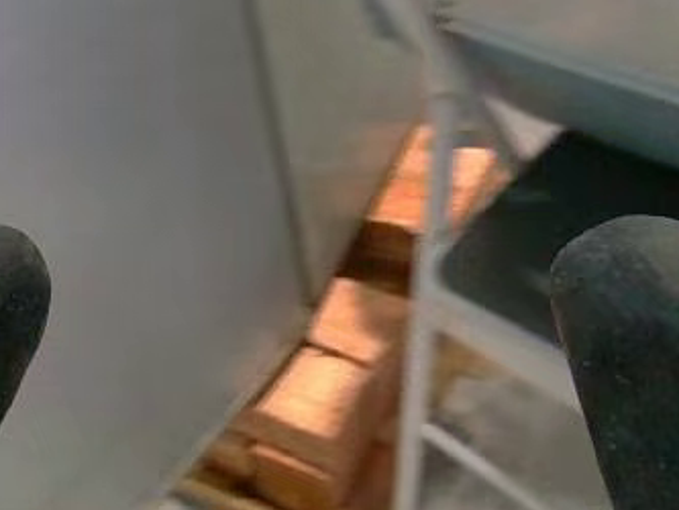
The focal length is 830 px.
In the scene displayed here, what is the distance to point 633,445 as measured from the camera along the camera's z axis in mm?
88

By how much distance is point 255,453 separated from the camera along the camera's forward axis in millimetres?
858

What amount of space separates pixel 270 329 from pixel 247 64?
279mm

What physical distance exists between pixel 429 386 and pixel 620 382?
68.6cm

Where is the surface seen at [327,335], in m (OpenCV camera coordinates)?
(-0.016, 0.085, 0.877)

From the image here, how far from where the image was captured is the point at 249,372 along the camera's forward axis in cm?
79.6

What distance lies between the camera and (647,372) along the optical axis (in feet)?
0.275

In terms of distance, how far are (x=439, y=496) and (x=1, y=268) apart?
3.029 ft

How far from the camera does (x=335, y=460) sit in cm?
80.6

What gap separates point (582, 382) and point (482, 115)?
52.3 centimetres

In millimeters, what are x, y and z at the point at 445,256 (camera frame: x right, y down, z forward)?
(77, 0, 636)

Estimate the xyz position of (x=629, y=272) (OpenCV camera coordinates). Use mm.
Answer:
(29, 2, 90)

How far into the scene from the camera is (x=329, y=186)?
0.841 m

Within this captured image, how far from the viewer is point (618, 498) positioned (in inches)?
3.63

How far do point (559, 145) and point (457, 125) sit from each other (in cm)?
12.5

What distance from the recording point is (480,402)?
1015 millimetres

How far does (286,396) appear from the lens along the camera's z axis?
83.4cm
